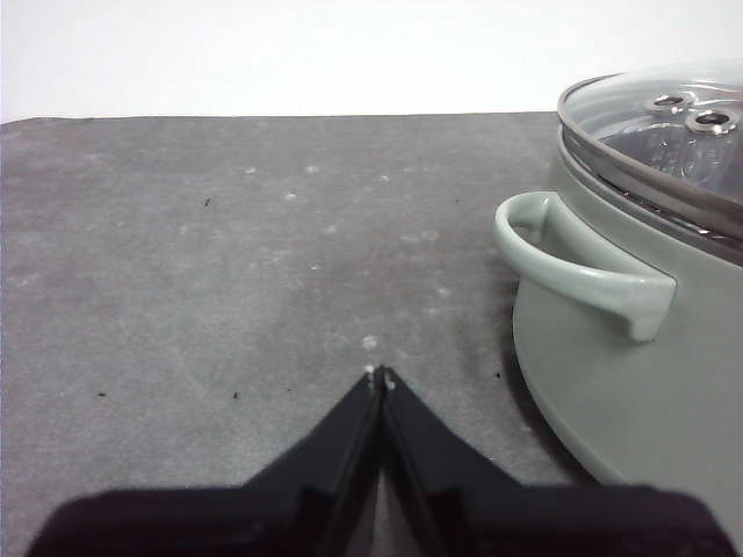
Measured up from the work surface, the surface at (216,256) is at 0 cm.
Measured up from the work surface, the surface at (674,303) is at 12 cm.
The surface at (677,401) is 8 cm above the work surface.
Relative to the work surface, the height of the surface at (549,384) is 4 cm.
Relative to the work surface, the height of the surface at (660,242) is 13 cm.
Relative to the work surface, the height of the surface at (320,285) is 0 cm.
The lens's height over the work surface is 21 cm.
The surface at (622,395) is 7 cm above the work surface.
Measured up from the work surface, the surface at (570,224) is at 12 cm.
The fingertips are 12 cm off the work surface.
